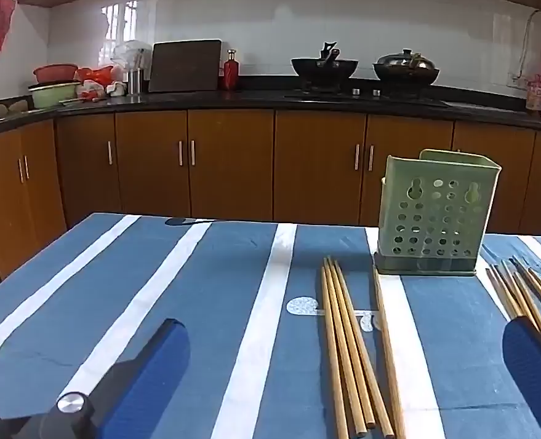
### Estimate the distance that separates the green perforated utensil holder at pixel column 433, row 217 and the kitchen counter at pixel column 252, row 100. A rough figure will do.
4 ft.

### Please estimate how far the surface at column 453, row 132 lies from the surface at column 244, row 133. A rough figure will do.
3 ft.

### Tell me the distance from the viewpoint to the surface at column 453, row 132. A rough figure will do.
5 ft.

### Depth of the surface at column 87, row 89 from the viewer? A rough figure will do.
6 ft.

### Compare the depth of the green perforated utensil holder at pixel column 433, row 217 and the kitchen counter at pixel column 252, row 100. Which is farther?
The kitchen counter.

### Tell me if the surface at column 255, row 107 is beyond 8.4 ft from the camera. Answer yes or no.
No.

